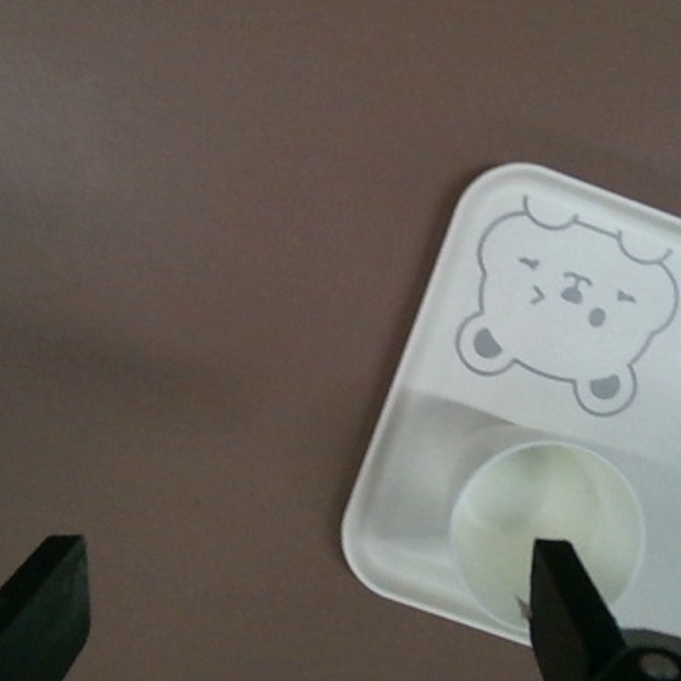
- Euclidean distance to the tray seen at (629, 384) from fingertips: 256 millimeters
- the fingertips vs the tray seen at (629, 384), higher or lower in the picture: lower
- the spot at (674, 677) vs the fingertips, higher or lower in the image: lower
